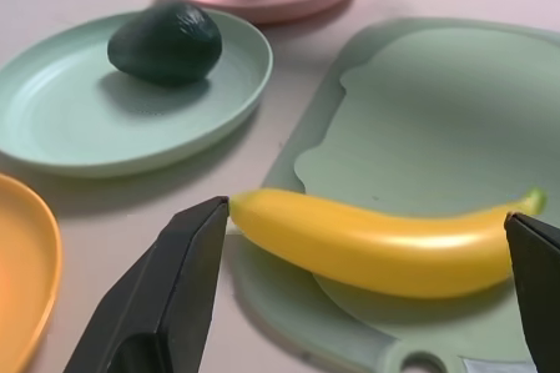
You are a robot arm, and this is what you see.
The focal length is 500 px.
(1) Please provide the camera-relative position of the banana as an (x, y, z) triple in centimetres, using the convention x right, y down, z forward.
Solution: (3.6, 2.5, 20.3)
(2) Identify the avocado and give its position relative to the camera as x, y, z in centimetres, using the axes x right, y down, z forward.
Solution: (-10.4, -10.1, 32.7)
